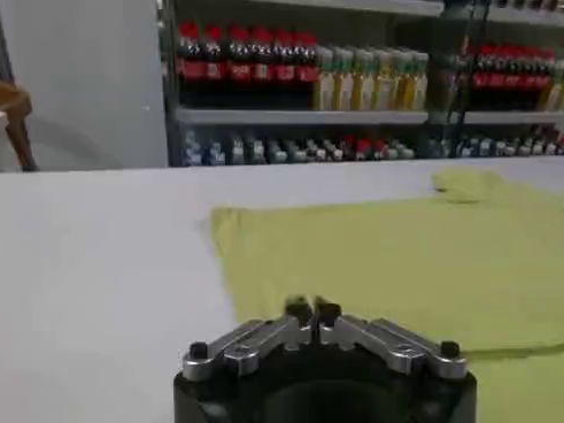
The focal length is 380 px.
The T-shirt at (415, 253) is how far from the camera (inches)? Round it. 14
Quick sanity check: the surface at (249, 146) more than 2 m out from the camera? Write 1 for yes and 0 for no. 0
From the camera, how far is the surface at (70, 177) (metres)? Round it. 0.48
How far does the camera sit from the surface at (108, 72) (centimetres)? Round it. 160
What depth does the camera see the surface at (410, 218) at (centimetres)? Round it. 42
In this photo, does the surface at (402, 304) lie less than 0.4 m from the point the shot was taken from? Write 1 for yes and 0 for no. 1
